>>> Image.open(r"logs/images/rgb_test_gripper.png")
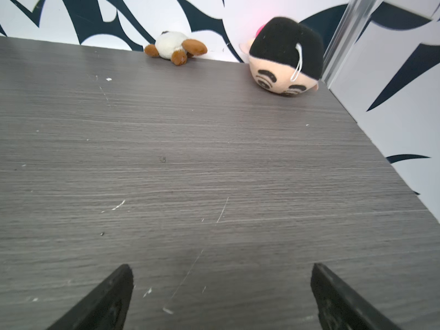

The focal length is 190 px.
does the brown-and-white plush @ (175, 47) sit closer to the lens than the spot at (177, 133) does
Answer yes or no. no
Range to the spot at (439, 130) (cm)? Roughly 25.5cm from the viewpoint.
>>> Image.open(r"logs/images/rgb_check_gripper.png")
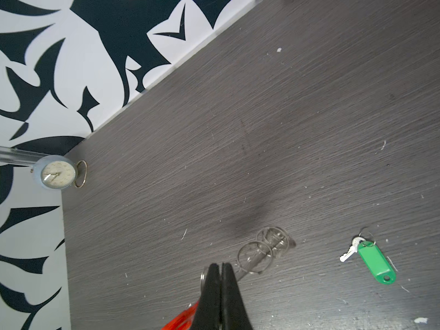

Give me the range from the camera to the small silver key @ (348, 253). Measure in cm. Around 23.8cm.
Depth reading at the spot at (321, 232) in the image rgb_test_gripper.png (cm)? I'd estimate 17.5cm.
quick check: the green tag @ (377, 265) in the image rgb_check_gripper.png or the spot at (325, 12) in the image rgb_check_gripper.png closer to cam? I'd say the green tag @ (377, 265) in the image rgb_check_gripper.png.
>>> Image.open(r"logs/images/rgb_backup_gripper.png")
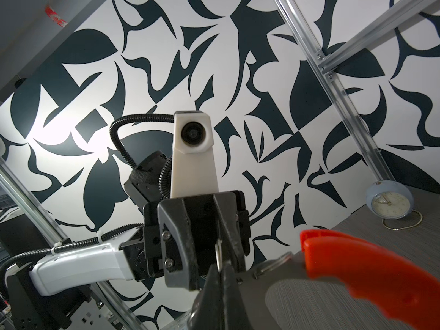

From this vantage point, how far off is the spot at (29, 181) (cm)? The camera is 64.8cm from the spot at (29, 181).
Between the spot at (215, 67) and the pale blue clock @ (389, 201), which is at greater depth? The spot at (215, 67), by depth.
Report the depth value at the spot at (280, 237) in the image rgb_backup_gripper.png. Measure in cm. I'd say 65.9cm.
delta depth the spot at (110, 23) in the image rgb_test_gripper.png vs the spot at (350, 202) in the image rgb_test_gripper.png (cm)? by 15.8cm
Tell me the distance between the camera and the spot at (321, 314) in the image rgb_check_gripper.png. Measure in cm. Roughly 24.4cm.
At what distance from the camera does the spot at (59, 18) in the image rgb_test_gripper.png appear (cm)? Approximately 34.9cm.
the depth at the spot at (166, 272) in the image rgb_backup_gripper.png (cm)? Looks like 14.5cm.
